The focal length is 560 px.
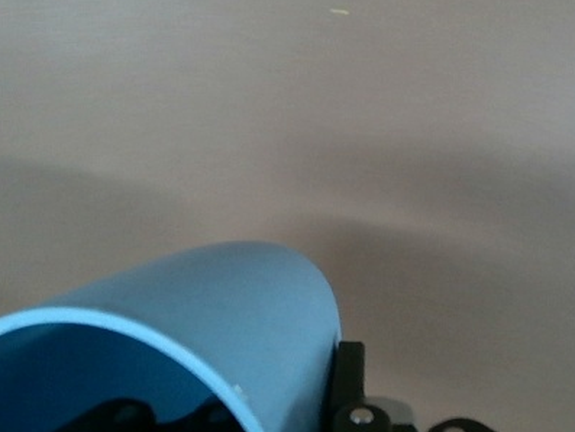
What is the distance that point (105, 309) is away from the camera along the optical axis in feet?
0.349

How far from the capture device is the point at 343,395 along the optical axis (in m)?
0.133

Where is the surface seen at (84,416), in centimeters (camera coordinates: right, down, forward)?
(-3.8, 3.8, 11.4)

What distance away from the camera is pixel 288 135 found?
0.295 metres

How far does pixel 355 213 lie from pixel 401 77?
77mm

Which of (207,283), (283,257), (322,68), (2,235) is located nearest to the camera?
(207,283)

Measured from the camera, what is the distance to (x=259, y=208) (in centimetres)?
30.5

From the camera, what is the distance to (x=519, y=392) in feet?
1.073

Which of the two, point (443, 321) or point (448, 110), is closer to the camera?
point (448, 110)

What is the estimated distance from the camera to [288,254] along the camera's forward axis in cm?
19.7

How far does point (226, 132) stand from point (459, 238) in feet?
0.458

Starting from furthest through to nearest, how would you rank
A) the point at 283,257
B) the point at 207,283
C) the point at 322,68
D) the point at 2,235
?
the point at 2,235
the point at 322,68
the point at 283,257
the point at 207,283

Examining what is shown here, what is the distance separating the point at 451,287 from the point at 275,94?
0.475 feet

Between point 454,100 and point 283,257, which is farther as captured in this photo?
point 454,100

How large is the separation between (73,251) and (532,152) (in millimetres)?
252

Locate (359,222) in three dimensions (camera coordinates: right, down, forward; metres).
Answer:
(0.040, 0.003, 0.305)

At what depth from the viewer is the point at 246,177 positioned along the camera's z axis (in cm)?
30.1

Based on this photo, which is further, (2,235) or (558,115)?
(2,235)

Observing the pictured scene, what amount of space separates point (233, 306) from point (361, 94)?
0.628ft

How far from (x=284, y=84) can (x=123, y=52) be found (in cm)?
8.1

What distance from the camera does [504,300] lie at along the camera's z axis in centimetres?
31.4

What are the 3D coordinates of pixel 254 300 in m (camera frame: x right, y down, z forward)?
(-0.007, 0.019, 0.133)

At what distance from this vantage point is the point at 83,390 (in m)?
0.161
